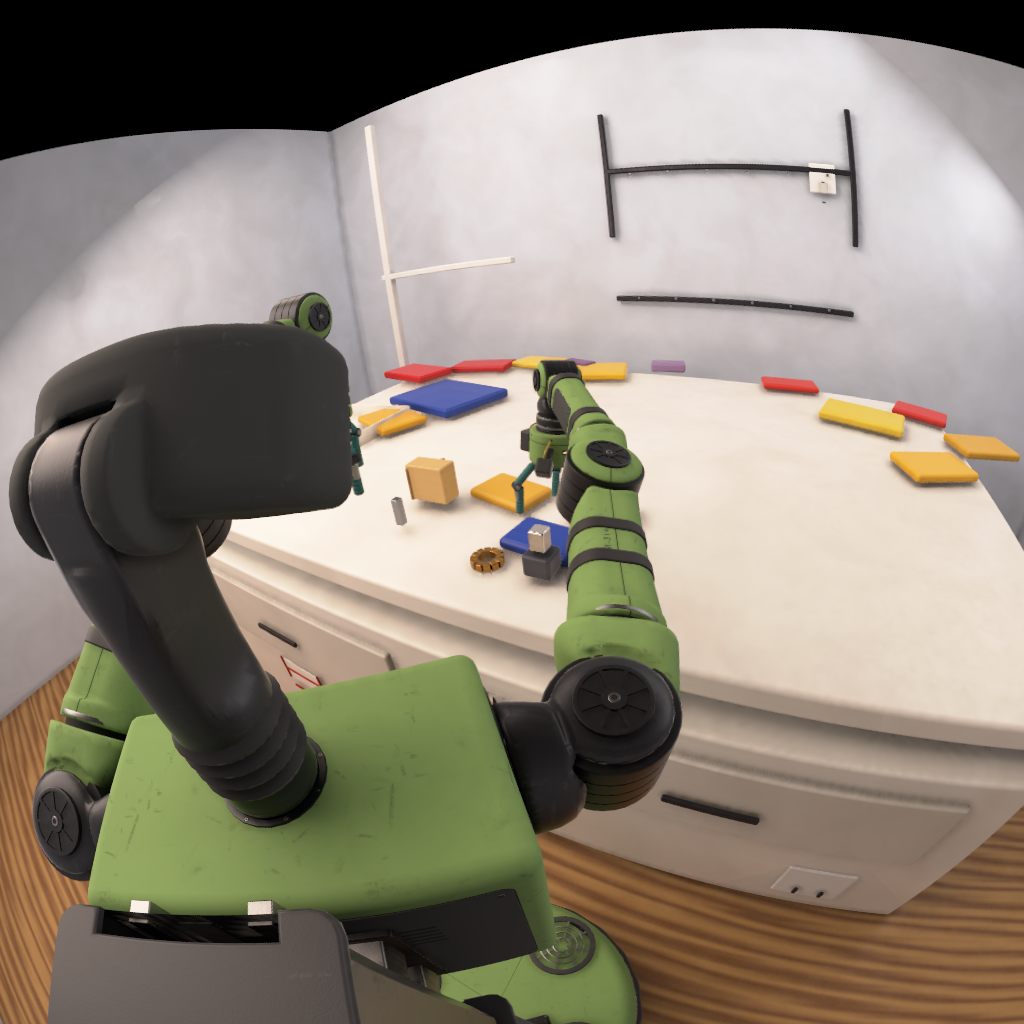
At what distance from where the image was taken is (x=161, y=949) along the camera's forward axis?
0.089 meters

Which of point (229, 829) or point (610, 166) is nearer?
point (229, 829)

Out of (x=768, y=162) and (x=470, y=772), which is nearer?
(x=470, y=772)

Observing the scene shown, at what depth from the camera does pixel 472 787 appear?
230 millimetres

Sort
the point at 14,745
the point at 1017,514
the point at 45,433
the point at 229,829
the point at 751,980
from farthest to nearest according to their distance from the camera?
the point at 1017,514 > the point at 14,745 > the point at 751,980 > the point at 229,829 > the point at 45,433

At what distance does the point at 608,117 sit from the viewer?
6.482 feet

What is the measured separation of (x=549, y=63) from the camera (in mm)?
1921

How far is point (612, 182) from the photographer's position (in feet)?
7.102

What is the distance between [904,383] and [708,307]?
3.634ft

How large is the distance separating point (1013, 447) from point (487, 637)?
283.1cm

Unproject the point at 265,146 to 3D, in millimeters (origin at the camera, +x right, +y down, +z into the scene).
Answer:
(-1594, -2364, 2332)

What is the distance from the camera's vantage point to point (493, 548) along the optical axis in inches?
41.96

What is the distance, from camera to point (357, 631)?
1.106m

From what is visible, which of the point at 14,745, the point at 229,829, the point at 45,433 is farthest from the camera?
the point at 14,745

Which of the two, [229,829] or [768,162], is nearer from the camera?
[229,829]

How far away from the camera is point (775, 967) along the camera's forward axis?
2.347 feet

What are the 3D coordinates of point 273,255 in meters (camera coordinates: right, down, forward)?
(-1.539, -1.655, 2.666)

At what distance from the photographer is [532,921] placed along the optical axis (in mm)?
236

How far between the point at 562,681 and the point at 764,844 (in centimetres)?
89.8

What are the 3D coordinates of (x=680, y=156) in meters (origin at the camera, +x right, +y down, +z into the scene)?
(0.835, -1.761, 1.932)

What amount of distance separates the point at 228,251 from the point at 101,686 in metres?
3.039

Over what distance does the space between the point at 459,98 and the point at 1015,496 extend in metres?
3.921

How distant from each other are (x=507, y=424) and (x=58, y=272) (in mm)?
2404
